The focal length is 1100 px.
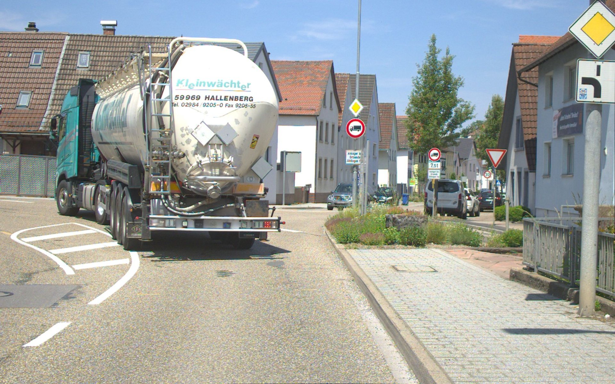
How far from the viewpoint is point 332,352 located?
31.3 feet

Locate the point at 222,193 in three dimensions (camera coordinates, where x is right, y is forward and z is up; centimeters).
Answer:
(-139, 1841, -10)

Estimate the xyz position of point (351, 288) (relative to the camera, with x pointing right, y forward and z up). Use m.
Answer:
(0.61, 14.61, -1.33)

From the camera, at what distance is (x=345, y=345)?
391 inches

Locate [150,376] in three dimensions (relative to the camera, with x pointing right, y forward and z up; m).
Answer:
(-1.18, 8.35, -1.42)

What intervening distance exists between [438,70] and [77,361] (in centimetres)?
4330

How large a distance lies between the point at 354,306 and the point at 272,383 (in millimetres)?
4612

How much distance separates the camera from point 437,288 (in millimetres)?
13579

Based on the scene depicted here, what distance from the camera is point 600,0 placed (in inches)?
421

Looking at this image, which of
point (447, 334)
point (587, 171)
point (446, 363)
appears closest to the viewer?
point (446, 363)

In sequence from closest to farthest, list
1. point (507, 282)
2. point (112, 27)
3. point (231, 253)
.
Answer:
point (507, 282)
point (231, 253)
point (112, 27)

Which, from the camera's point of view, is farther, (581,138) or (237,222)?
(581,138)

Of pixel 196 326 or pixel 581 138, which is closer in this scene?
pixel 196 326

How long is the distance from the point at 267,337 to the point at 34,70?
48168 millimetres

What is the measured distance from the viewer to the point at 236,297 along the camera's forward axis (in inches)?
540

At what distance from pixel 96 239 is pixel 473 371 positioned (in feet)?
54.4

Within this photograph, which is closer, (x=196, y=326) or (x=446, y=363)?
(x=446, y=363)

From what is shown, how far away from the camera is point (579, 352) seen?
28.5ft

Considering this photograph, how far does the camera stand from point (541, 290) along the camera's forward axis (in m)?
13.4

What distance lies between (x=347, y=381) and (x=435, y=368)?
0.67 m

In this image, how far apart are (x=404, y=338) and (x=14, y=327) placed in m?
3.92

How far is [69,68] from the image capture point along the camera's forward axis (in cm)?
5611

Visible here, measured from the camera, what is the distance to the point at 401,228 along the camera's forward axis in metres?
22.4
